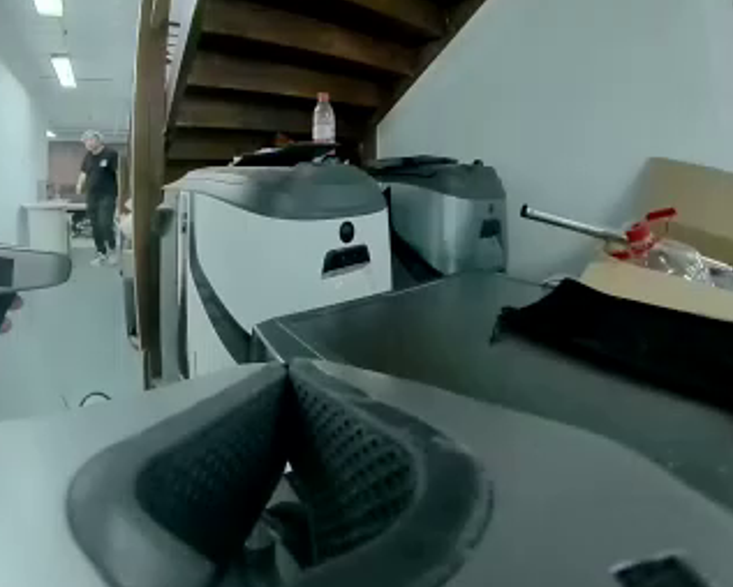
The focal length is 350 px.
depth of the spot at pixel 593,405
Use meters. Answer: 0.33m
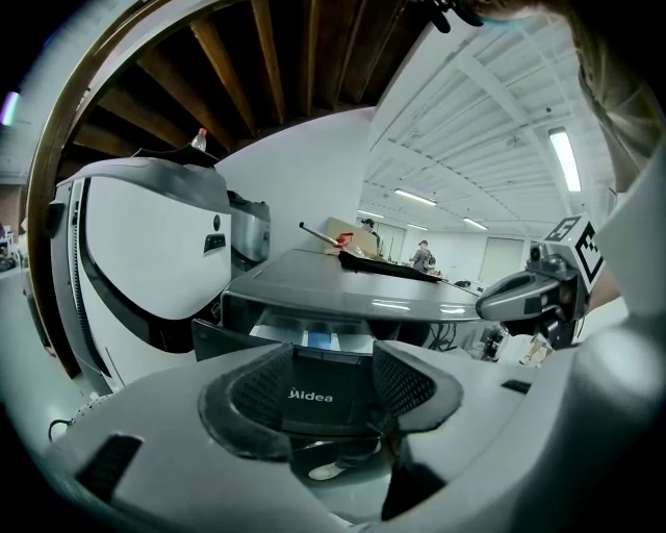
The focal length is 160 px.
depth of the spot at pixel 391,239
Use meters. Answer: 4.80m
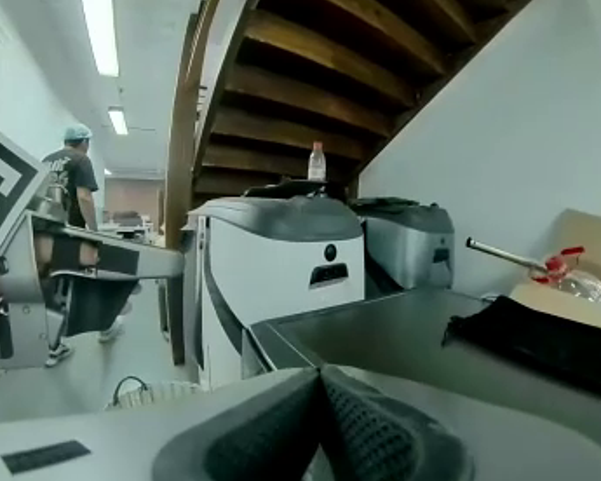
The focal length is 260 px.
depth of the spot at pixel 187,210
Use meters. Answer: 1.59m
